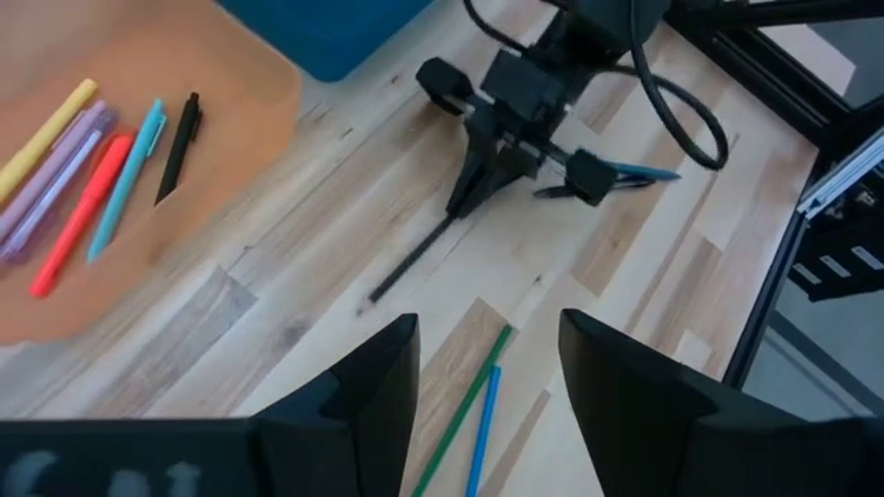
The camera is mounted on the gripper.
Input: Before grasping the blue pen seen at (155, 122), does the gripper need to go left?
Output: Yes
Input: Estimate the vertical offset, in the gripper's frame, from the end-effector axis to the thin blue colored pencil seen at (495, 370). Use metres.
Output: Go 0.159 m down.
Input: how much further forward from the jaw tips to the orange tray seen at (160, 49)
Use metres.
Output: 0.317 m in the pointing direction.
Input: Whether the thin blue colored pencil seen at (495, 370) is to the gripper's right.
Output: Yes
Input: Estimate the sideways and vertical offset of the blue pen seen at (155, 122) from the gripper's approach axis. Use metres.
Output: Move the gripper 0.241 m left and 0.033 m up.
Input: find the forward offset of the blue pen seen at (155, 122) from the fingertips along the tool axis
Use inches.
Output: About 10.5 in along the axis.
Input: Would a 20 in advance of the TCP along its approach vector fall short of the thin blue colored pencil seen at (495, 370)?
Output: No
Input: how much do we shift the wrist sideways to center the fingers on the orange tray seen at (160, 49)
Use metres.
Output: Maybe 0.255 m left.
